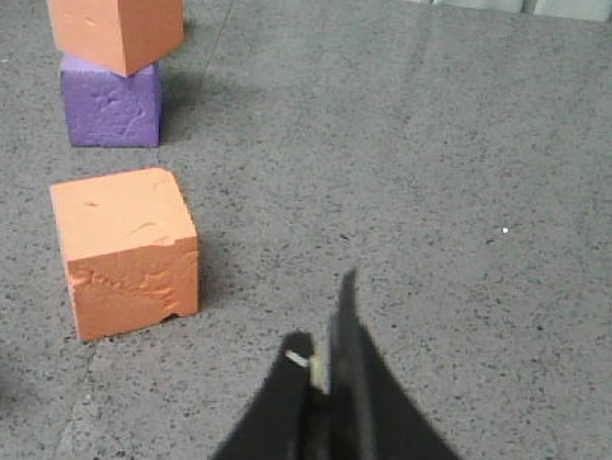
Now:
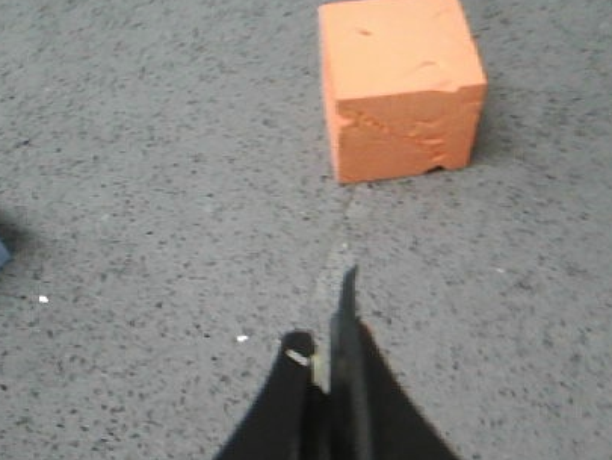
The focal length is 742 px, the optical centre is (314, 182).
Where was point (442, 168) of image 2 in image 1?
[176, 315]
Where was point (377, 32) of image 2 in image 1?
[103, 203]
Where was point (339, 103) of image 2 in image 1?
[70, 265]
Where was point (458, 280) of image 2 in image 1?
[195, 411]
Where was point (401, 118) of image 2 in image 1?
[129, 273]
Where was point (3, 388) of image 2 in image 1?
out of view
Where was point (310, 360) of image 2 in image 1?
on the gripper
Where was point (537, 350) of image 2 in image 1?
hidden
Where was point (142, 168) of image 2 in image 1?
out of view
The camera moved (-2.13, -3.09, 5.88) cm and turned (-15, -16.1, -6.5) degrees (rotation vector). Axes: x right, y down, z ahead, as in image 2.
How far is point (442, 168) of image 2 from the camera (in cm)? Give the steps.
Same point in image 1: (176, 315)
Lens distortion: small
Without the rotation = (176, 315) rotated by (15, 16.1, 6.5) degrees = (385, 114)
Parallax in x = 385 - 442 = -57 px
Pixels from centre = 385 - 314 = 71 px
Depth = (focal length * move right - pixels from centre * move ahead) / parallax = (742 * (-2.13) - 71 * 5.88) / (-57) = (-1580.46 - 417.48) / (-57) = -1997.94 / (-57) = 35.1 cm
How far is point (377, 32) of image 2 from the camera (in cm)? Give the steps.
Same point in image 1: (103, 203)
Lens distortion: small
Without the rotation = (103, 203) rotated by (15, 16.1, 6.5) degrees = (325, -5)
Parallax in x = 325 - 377 = -52 px
Pixels from centre = 325 - 314 = 11 px
Depth = (focal length * move right - pixels from centre * move ahead) / parallax = (742 * (-2.13) - 11 * 5.88) / (-52) = (-1580.46 - 64.68) / (-52) = -1645.14 / (-52) = 31.6 cm
